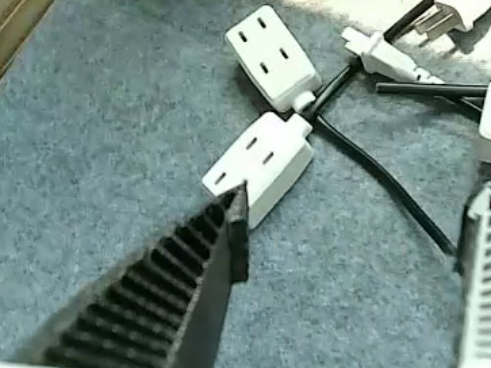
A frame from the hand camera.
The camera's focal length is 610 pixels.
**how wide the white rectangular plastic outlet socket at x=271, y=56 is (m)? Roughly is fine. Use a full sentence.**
A gripper closing on the white rectangular plastic outlet socket at x=271, y=56 needs an opening of about 0.03 m.

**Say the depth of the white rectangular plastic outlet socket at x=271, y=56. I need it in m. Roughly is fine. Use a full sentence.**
The depth of the white rectangular plastic outlet socket at x=271, y=56 is 0.30 m.

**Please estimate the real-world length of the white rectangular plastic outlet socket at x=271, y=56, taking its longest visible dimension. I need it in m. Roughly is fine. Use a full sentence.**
The object referred to as the white rectangular plastic outlet socket at x=271, y=56 is roughly 0.05 m long.

